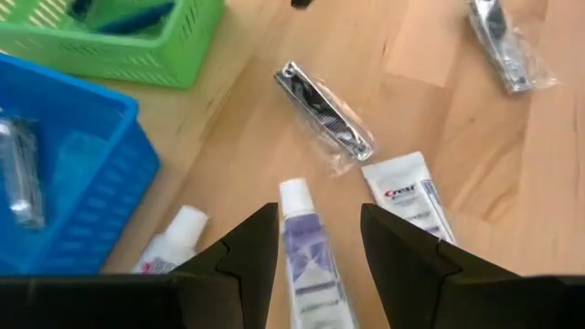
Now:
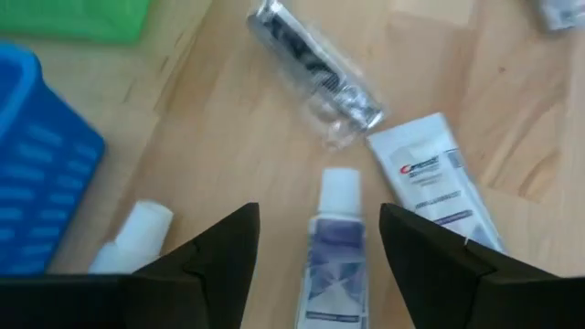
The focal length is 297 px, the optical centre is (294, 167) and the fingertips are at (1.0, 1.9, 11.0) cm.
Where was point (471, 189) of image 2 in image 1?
[438, 210]
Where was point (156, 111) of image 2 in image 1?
[200, 141]
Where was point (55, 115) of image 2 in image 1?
[136, 142]
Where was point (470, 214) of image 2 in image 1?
[437, 229]
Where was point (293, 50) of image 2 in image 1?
[306, 100]
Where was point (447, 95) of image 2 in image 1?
[426, 138]
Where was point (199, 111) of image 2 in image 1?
[233, 142]
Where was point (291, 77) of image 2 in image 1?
[304, 119]
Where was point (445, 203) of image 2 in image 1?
[418, 220]
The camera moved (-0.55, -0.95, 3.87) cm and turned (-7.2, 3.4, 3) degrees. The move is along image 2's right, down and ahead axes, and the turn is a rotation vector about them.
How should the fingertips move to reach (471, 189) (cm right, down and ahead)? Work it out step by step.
Same point in image 1: (438, 210)
Lens distortion: small
With the camera's turn undone = (438, 210) rotated by (7.2, -3.4, -3) degrees = (417, 165)
Parallax in x = 417 - 471 = -54 px
Pixels from centre = 417 - 294 = 123 px
Depth = (focal length · move right - pixels from centre · move ahead) / parallax = (297 · (-0.55) - 123 · 3.87) / (-54) = (-163.35 - 476.01) / (-54) = -639.36 / (-54) = 11.8 cm
Right of the camera = (x - centre x) · depth / focal length = (471 - 294) · 11.8 / 297 = 7.0 cm
Down from the camera = (y - centre y) · depth / focal length = (189 - 167) · 11.8 / 297 = 0.9 cm
From the fingertips = (right, down, depth) - fingertips = (7.0, 0.9, 11.8) - (1.0, 1.9, 11.0) = (6.0, -1.0, 0.8) cm
Is that point where the fingertips would close? no
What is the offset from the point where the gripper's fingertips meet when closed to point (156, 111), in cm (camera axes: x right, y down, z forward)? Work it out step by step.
Same point in image 1: (200, 141)
Lens distortion: small
With the camera's turn undone = (200, 141) rotated by (7.2, -3.4, -3) degrees = (176, 107)
Parallax in x = 176 - 156 = 20 px
Pixels from centre = 176 - 294 = -118 px
Depth = (focal length · move right - pixels from centre · move ahead) / parallax = (297 · (-0.55) - (-118) · 3.87) / 20 = (-163.35 - (-456.66)) / 20 = 293.31 / 20 = 14.7 cm
Right of the camera = (x - centre x) · depth / focal length = (156 - 294) · 14.7 / 297 = -6.8 cm
Down from the camera = (y - centre y) · depth / focal length = (111 - 167) · 14.7 / 297 = -2.8 cm
From the fingertips = (right, down, depth) - fingertips = (-6.8, -2.8, 14.7) - (1.0, 1.9, 11.0) = (-7.8, -4.7, 3.7) cm
Is that point where the fingertips would close? no
